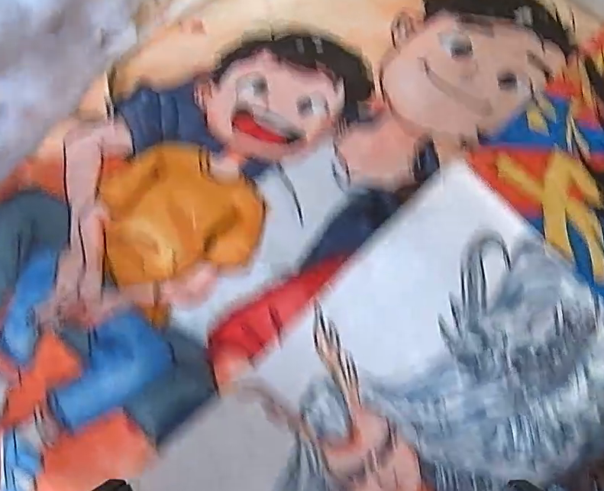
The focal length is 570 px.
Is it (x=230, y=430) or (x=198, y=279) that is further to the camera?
(x=198, y=279)

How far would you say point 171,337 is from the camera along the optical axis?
0.707 feet

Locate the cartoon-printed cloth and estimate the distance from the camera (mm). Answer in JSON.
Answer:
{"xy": [175, 246], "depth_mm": 229}

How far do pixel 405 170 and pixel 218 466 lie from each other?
0.459 ft

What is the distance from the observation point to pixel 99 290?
22.3 cm

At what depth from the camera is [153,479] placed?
0.190m

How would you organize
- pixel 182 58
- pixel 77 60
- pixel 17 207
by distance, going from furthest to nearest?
pixel 182 58 → pixel 17 207 → pixel 77 60

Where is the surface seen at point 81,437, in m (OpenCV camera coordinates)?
(-0.087, 0.071, 0.199)

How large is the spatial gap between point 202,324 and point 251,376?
0.094ft

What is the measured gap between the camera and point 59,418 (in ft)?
0.664

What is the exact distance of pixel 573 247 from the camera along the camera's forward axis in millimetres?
210

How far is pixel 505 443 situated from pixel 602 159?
0.134 meters

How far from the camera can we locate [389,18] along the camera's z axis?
0.875 ft

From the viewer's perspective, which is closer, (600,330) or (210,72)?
(600,330)

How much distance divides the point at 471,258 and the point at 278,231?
7.7 cm

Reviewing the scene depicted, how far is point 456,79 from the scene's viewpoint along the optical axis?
250 mm

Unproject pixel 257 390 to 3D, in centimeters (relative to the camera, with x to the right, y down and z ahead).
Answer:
(-1.7, 5.3, 20.5)

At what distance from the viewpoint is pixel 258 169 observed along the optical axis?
239 millimetres
